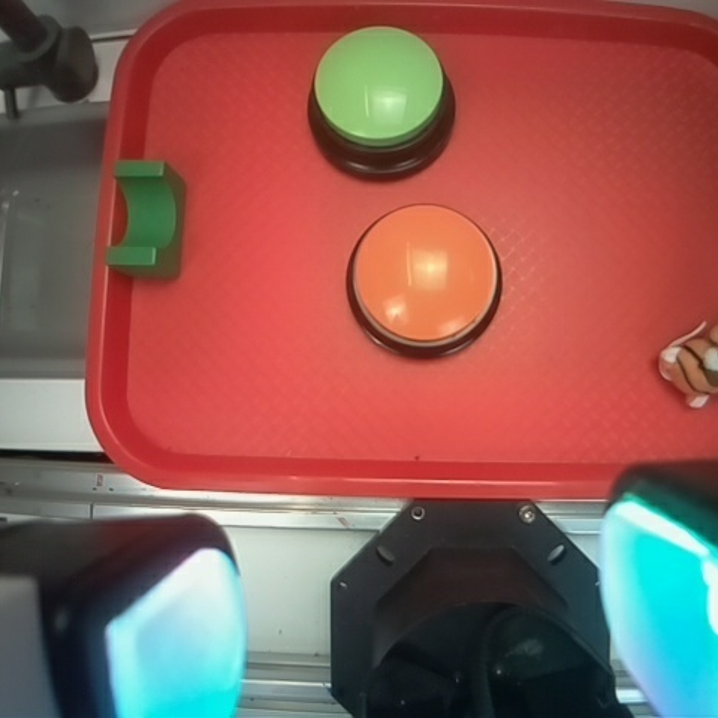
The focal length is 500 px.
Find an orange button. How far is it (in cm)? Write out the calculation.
Position in the image: (421, 277)
Endpoints: (349, 281), (501, 281)
Size in pixels = 501 − 349 = 152 px
True size ≈ 7.9 cm
Depth = focal length × true size ÷ size in pixels = 500 × 7.9 ÷ 152 = 26.0 cm
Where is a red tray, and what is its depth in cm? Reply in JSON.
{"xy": [602, 434], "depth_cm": 28.6}
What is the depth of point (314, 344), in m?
0.28
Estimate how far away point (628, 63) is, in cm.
30.1
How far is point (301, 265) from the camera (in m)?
0.29
